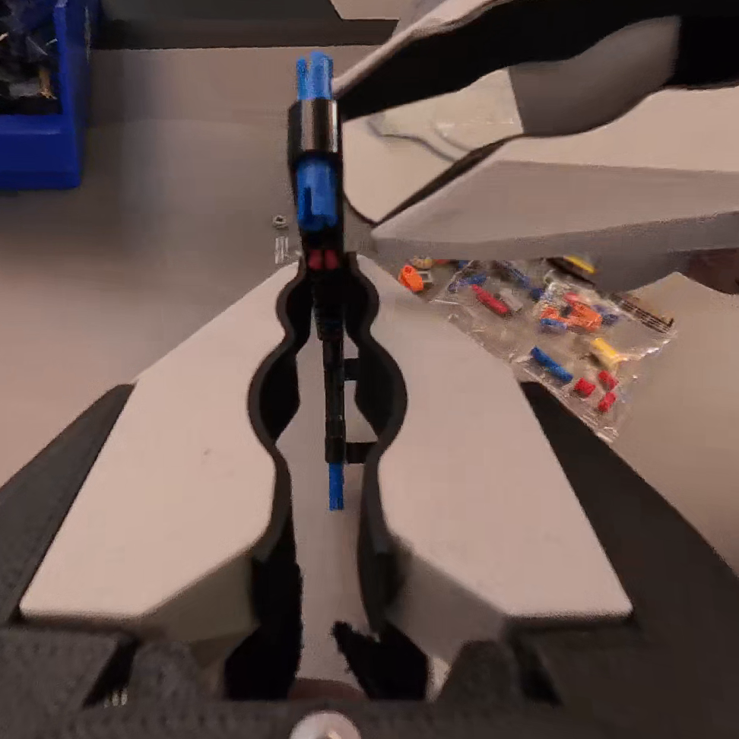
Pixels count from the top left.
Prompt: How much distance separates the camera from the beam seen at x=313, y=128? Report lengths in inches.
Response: 3.0 inches.

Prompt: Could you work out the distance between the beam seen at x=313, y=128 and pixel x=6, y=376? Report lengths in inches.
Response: 9.5 inches.

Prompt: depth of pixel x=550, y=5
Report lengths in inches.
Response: 4.4 inches.

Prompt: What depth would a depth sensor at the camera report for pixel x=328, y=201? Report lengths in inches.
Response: 3.3 inches.

